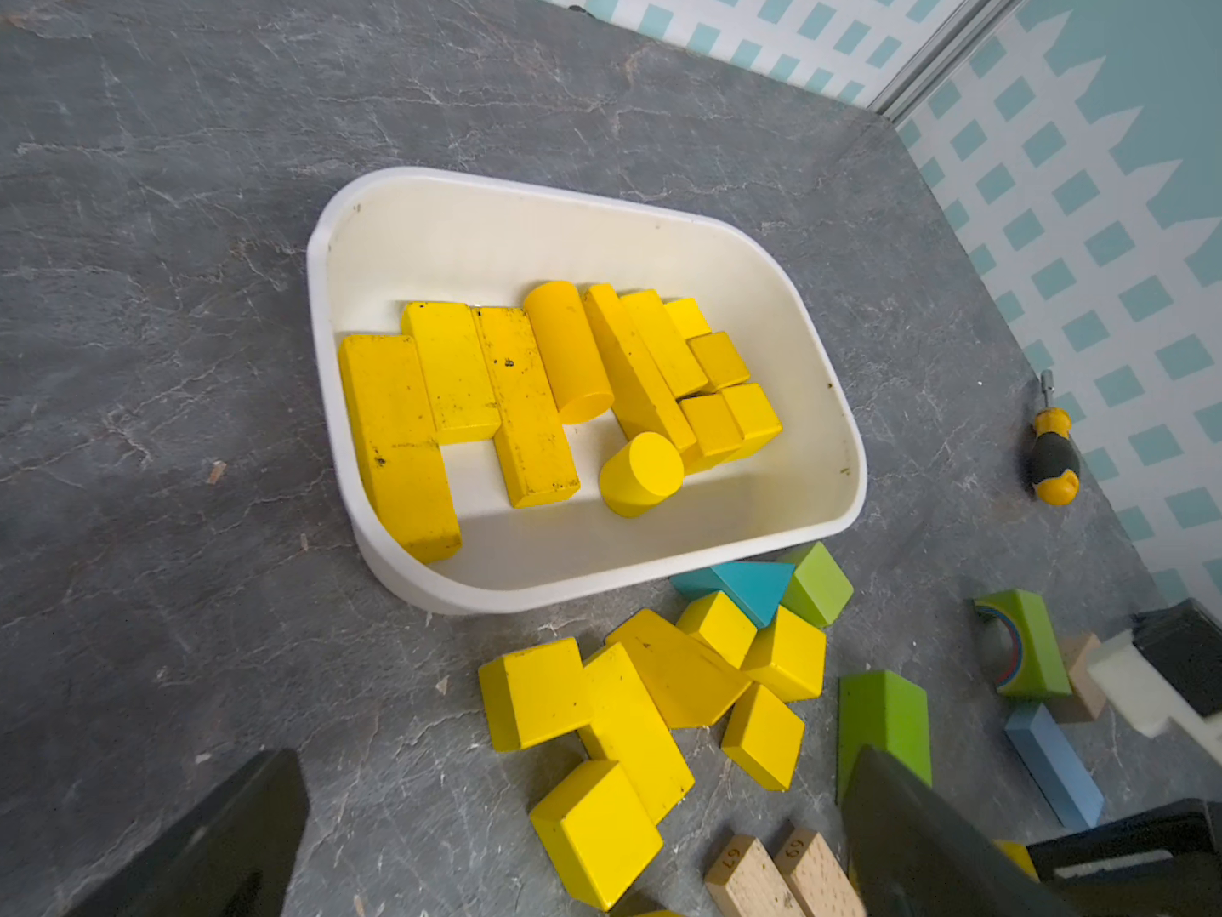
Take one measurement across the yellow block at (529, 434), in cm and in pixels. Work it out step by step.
Actual span ≈ 9.2 cm
Edge pixels: (496, 308), (547, 503)
Span in the image = √((547 − 496)² + (503 − 308)²) = 202 px
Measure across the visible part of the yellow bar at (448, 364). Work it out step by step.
Actual span ≈ 6.3 cm
Edge pixels: (431, 303), (471, 441)
Span in the image = √((471 − 431)² + (441 − 303)²) = 144 px
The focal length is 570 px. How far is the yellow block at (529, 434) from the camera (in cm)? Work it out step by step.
Distance from the camera = focal length × actual span ÷ span in the image = 570 × 9.2 ÷ 202 = 26.0 cm
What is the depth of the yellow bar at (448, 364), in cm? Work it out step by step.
Distance from the camera = focal length × actual span ÷ span in the image = 570 × 6.3 ÷ 144 = 24.9 cm
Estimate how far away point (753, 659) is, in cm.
25.9
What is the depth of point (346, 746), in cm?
19.3
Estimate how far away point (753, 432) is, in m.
0.293
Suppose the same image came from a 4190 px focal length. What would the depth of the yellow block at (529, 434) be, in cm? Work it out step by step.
Distance from the camera = focal length × actual span ÷ span in the image = 4190 × 9.2 ÷ 202 = 190.8 cm
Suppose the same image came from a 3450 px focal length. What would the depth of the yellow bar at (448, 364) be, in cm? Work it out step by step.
Distance from the camera = focal length × actual span ÷ span in the image = 3450 × 6.3 ÷ 144 = 150.9 cm
